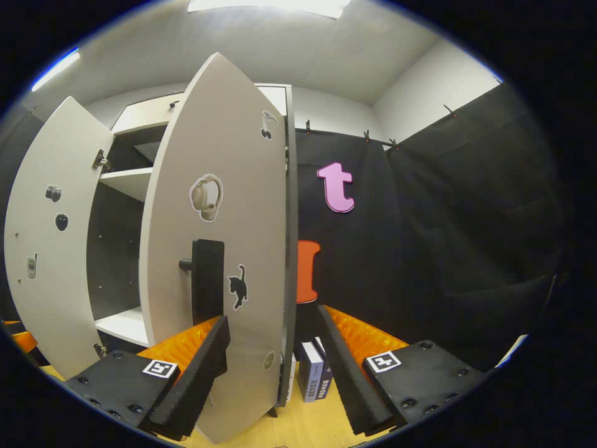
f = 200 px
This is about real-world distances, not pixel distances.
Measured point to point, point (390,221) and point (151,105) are 1.182 metres apart.
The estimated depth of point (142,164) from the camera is 0.534 metres.
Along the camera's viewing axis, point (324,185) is 0.974 metres out.
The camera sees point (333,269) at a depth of 0.897 metres.
